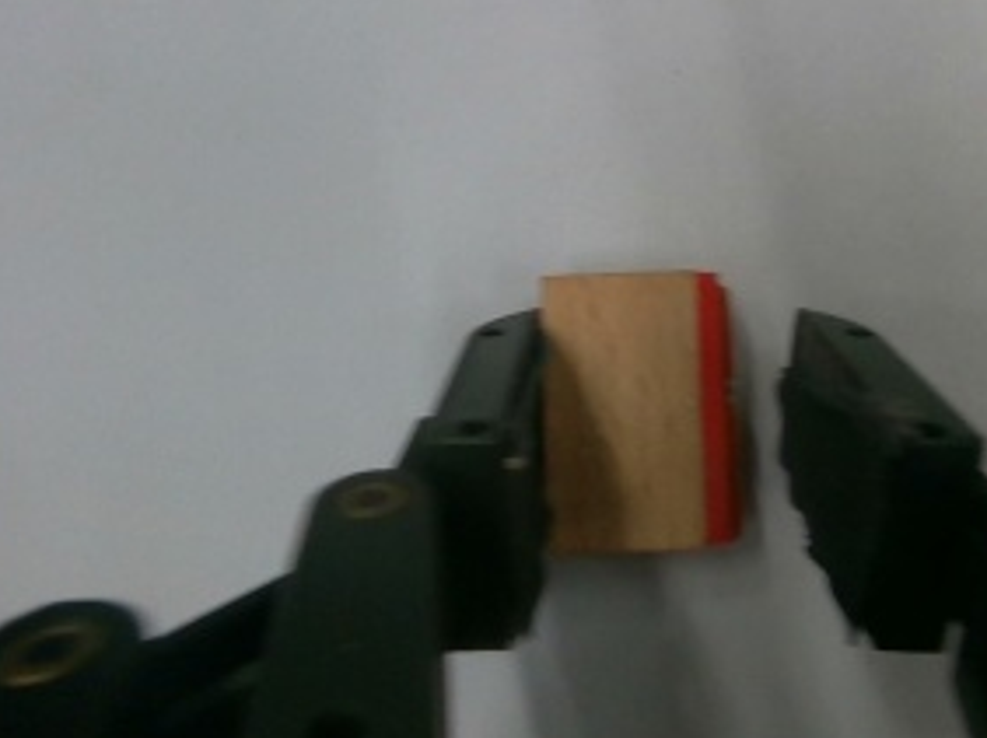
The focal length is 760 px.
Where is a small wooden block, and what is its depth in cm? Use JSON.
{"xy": [638, 421], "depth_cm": 8.6}
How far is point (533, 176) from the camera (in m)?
0.12
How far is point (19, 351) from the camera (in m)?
0.11
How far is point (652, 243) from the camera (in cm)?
11.4
